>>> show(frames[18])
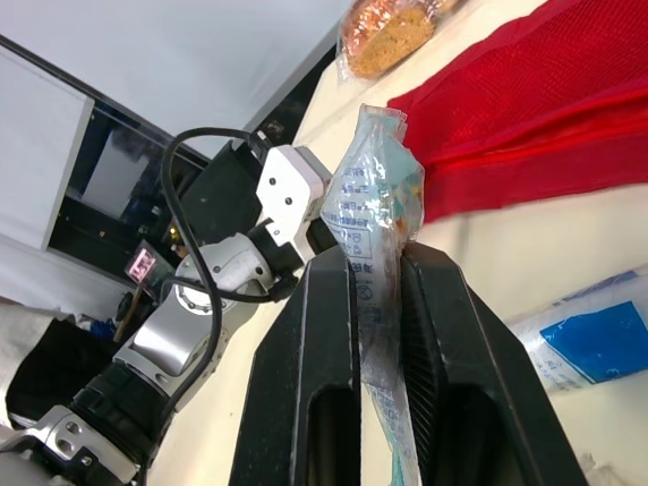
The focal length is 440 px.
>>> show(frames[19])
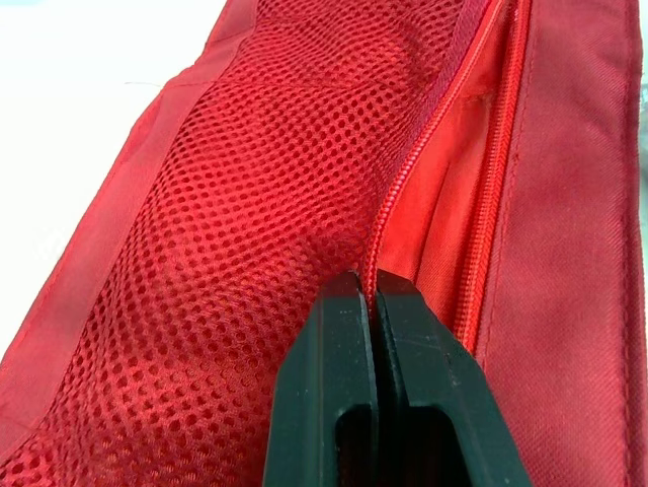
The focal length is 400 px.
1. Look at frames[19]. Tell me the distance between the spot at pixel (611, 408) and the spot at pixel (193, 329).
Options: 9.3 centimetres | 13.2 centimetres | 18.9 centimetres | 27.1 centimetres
9.3 centimetres
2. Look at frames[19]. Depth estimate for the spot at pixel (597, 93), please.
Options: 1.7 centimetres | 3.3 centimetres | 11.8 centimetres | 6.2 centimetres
11.8 centimetres
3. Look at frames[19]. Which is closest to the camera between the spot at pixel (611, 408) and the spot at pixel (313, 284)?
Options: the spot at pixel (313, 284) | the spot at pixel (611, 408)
the spot at pixel (611, 408)
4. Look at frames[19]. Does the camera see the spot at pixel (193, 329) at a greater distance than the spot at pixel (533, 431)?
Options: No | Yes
Yes
